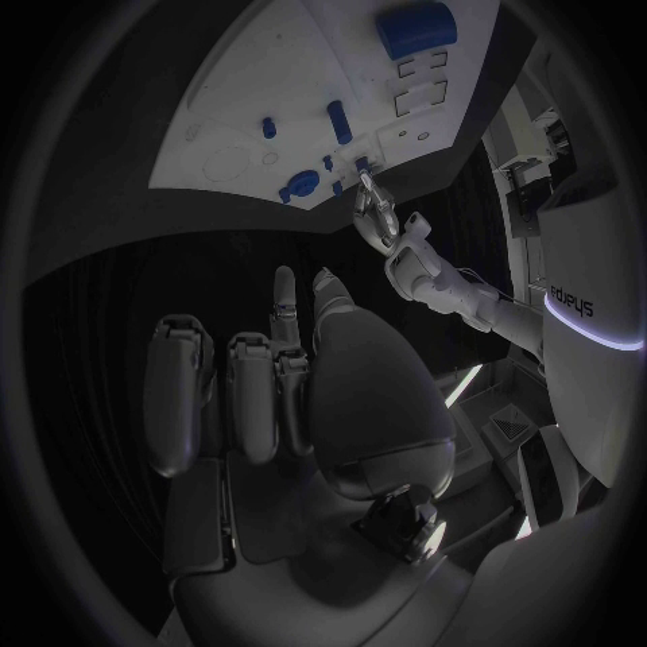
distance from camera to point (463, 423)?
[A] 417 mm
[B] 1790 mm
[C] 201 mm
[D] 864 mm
B

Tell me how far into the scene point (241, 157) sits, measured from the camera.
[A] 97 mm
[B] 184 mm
B

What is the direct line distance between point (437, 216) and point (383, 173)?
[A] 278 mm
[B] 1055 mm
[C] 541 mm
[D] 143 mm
B

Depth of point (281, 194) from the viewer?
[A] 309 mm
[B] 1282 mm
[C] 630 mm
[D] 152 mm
A

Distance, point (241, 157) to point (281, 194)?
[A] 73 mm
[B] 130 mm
B

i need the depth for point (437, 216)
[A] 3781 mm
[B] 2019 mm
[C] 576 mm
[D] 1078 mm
D

